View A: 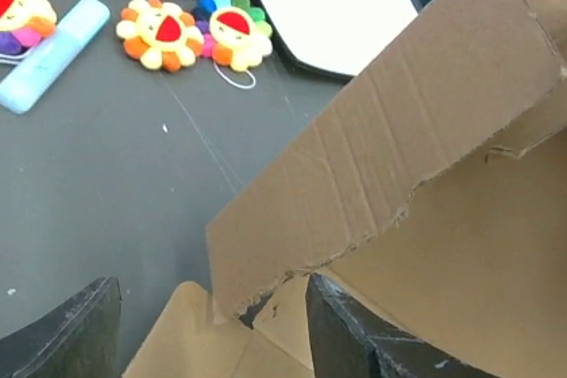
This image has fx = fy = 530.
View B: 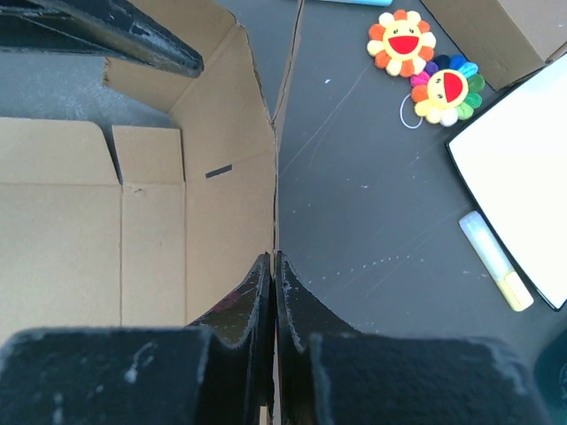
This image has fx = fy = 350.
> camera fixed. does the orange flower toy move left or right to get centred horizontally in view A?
right
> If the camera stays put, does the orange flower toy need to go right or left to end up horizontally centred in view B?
left
